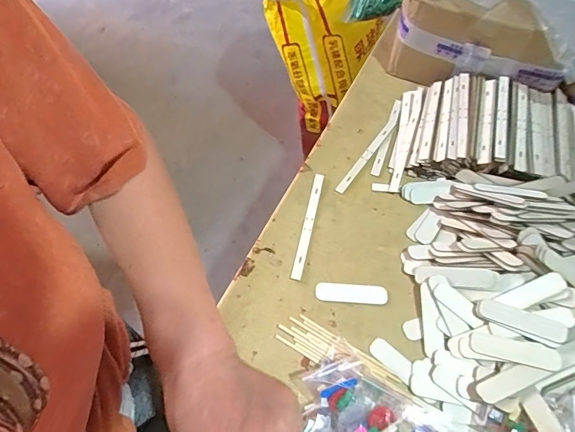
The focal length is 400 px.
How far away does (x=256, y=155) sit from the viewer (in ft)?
5.354

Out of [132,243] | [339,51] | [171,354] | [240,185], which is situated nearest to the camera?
[171,354]

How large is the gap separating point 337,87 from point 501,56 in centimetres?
55.9

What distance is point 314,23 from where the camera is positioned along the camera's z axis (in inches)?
41.81

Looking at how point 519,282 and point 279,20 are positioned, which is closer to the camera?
point 519,282

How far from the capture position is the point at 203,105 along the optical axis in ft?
6.150

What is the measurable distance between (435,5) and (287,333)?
1.855 feet

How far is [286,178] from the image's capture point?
156.1 centimetres

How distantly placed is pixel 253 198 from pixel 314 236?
2.944ft

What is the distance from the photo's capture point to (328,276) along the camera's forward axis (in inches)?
23.54

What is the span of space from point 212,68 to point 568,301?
1807mm

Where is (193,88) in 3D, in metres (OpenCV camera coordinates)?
(-0.458, -0.620, 1.949)

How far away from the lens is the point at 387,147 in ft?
2.368

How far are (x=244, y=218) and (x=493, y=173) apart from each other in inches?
38.23

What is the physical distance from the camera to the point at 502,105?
672mm

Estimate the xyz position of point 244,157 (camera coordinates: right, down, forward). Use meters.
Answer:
(-0.175, -0.237, 1.631)

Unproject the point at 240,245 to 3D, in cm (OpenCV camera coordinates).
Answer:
(-16.7, 10.4, 141.9)

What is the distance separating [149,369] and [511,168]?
1.886 ft

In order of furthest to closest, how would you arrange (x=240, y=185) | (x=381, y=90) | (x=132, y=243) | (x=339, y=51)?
(x=240, y=185)
(x=339, y=51)
(x=381, y=90)
(x=132, y=243)

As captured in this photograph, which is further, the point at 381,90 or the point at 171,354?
the point at 381,90

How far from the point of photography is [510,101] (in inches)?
26.44

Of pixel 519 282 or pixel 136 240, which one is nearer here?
pixel 136 240

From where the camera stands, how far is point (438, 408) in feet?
1.656
